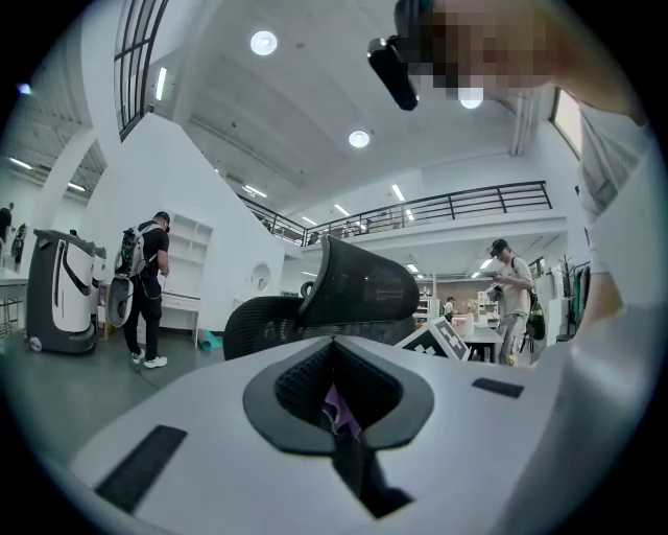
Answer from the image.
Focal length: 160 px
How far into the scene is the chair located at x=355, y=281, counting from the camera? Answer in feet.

~1.0 feet.

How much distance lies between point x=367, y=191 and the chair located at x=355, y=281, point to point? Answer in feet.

~17.2 feet.

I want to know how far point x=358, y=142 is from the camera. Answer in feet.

~10.9 feet.

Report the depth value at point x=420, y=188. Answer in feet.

~12.6 feet.

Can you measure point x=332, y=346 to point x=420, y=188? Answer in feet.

~16.2 feet.

